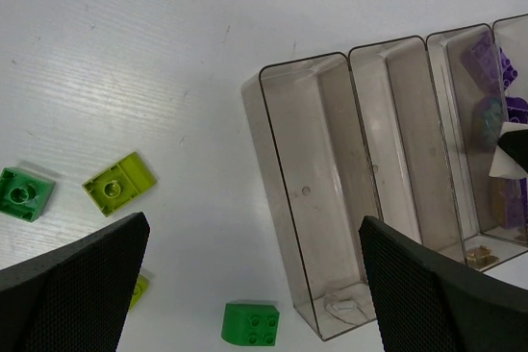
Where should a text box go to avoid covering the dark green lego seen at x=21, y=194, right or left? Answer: right
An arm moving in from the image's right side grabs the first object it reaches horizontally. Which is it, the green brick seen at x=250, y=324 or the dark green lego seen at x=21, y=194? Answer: the green brick
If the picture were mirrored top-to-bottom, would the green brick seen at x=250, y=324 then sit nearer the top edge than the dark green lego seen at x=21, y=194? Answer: yes
